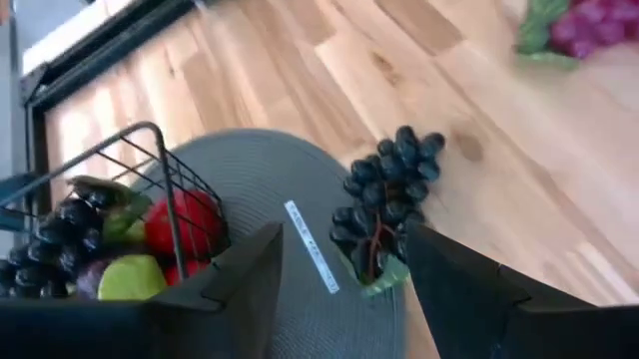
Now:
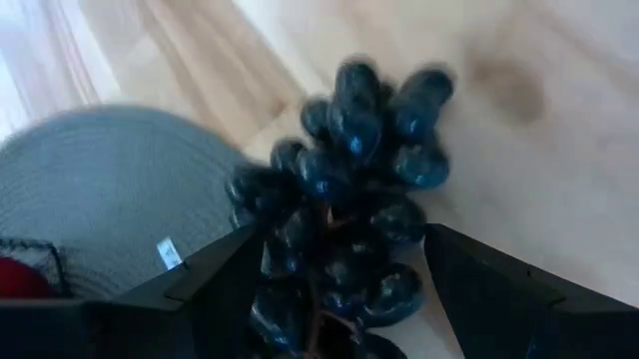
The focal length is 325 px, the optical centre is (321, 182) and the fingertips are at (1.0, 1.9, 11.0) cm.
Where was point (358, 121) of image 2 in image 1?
[405, 149]
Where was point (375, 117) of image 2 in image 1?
[414, 149]
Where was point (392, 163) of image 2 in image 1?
[418, 168]
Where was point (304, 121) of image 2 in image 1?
[379, 149]
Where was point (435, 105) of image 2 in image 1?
[437, 148]
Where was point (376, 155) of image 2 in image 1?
[412, 164]
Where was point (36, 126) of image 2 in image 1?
[210, 135]
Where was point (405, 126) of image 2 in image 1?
[424, 154]
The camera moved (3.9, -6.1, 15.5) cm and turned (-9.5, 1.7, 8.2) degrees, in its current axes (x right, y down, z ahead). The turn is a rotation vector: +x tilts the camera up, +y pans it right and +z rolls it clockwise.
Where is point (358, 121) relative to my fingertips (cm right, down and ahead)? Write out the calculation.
Match in image 1: (405, 149)
Lens distortion: small
Corrected for the turn = (405, 149) rotated by (9.5, -1.7, -8.2) degrees = (388, 82)
Parallax in y = 82 - 121 = -39 px
Pixels from centre = 82 - 182 = -100 px
Depth = (focal length * move down - pixels from centre * move ahead) / parallax = (325 * (-6.1) - (-100) * 15.5) / (-39) = (-1982.5 - (-1550)) / (-39) = -432.5 / (-39) = 11.1 cm
Right of the camera = (x - centre x) * depth / focal length = (358 - 321) * 11.1 / 325 = 1.3 cm
Down from the camera = (y - centre y) * depth / focal length = (121 - 182) * 11.1 / 325 = -2.1 cm
From the fingertips = (right, down, depth) - fingertips = (1.3, -2.1, 11.1) - (1.0, 1.9, 11.0) = (0.3, -4.0, 0.1) cm
Between the fingers? no
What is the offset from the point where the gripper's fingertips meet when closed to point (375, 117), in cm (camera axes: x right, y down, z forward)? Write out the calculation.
Match in image 1: (414, 149)
Lens distortion: small
Corrected for the turn = (414, 149) rotated by (9.5, -1.7, -8.2) degrees = (397, 81)
Parallax in y = 81 - 117 = -36 px
Pixels from centre = 81 - 182 = -101 px
Depth = (focal length * move down - pixels from centre * move ahead) / parallax = (325 * (-6.1) - (-101) * 15.5) / (-36) = (-1982.5 - (-1565.5)) / (-36) = -417 / (-36) = 11.6 cm
Right of the camera = (x - centre x) * depth / focal length = (375 - 321) * 11.6 / 325 = 1.9 cm
Down from the camera = (y - centre y) * depth / focal length = (117 - 182) * 11.6 / 325 = -2.3 cm
From the fingertips = (right, down, depth) - fingertips = (1.9, -2.3, 11.6) - (1.0, 1.9, 11.0) = (0.9, -4.2, 0.6) cm
Between the fingers? no
